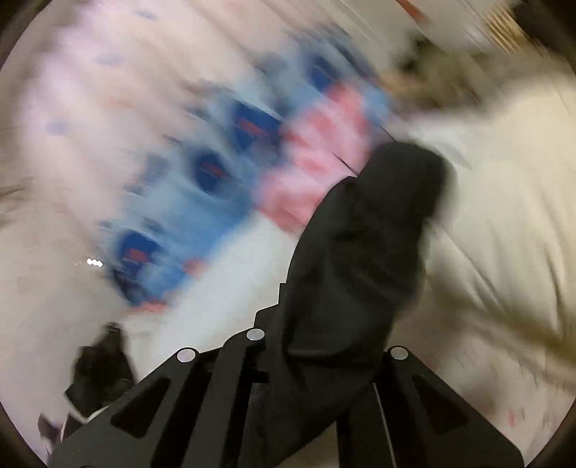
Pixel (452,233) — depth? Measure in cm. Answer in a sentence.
In camera coordinates, pixel (452,233) has a depth of 21.2cm.

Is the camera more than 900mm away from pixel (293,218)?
no

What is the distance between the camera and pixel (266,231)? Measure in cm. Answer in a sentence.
The distance between the lens and pixel (266,231) is 59.8cm.

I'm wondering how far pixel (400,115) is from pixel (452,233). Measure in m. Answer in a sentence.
Measured point to point, pixel (452,233) and pixel (400,115) are 0.332m apart.

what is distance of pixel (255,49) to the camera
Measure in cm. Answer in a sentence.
The camera sees pixel (255,49) at a depth of 62.8cm.

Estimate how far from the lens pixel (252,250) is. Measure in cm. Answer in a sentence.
From the viewpoint of this photo, pixel (252,250) is 59.1cm away.

